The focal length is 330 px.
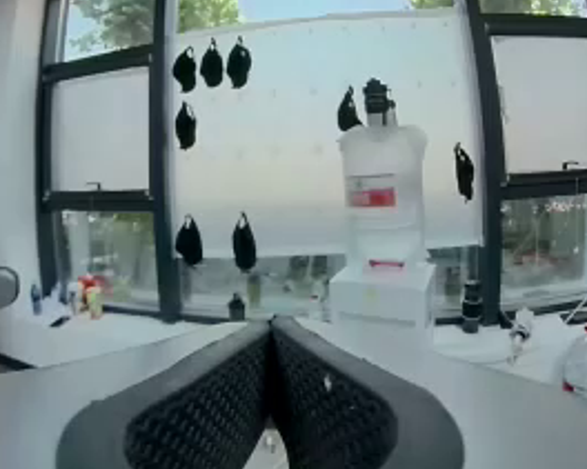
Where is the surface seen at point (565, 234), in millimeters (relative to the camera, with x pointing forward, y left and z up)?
(1585, -1475, -66)

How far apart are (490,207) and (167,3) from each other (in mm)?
2039

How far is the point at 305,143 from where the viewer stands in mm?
1644

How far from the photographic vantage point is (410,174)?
0.988 meters

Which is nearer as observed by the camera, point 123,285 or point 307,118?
point 307,118

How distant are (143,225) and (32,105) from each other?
1.106 m

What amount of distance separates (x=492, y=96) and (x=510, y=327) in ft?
3.706

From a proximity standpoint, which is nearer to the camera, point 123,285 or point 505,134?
point 505,134

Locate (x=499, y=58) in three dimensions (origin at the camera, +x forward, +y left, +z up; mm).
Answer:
(1401, -1062, 835)

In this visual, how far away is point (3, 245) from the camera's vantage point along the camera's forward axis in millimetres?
1626

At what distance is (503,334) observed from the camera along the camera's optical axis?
4.930 feet

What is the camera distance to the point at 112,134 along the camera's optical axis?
1720mm

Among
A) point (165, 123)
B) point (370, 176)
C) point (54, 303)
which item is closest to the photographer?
point (370, 176)

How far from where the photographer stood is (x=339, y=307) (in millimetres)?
1091

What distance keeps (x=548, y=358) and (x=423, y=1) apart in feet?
6.081

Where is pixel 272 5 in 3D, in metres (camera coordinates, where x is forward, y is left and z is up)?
(1.535, 0.104, 1.228)

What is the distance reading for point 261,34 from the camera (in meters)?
1.562

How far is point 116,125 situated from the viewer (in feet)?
5.605

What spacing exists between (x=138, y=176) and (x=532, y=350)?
2.122 metres

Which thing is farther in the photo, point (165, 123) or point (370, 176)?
point (165, 123)

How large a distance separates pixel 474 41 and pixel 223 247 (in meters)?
1.679

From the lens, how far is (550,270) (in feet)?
5.356

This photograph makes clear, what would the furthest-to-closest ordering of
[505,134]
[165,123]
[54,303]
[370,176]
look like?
1. [54,303]
2. [165,123]
3. [505,134]
4. [370,176]
